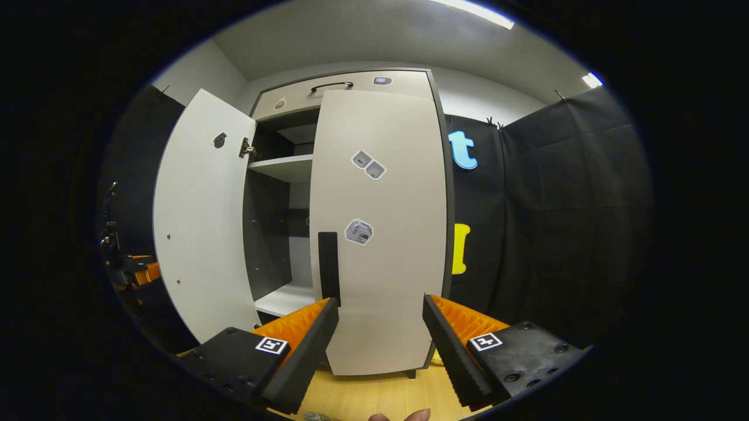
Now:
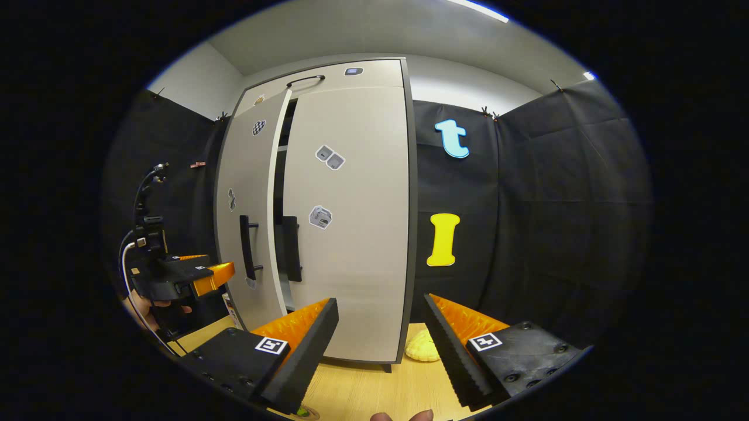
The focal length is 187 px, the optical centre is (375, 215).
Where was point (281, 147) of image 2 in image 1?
[307, 155]
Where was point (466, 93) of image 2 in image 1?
[472, 104]
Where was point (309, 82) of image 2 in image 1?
[336, 89]
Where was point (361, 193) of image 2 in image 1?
[401, 205]
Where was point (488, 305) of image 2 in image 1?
[498, 310]
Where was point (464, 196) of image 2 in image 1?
[474, 206]
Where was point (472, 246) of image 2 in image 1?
[481, 254]
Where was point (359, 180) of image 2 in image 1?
[399, 192]
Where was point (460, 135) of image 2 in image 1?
[468, 147]
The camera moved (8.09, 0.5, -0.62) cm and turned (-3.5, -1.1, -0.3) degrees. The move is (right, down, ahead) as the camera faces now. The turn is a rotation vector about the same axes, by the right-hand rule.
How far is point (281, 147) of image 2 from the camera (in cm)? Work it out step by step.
Same point in image 1: (307, 155)
Lens distortion: too large to triangulate
Estimated depth ~ 34.8 cm
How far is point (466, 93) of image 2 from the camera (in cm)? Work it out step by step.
Same point in image 1: (472, 104)
Lens distortion: too large to triangulate
Estimated depth ~ 97.0 cm
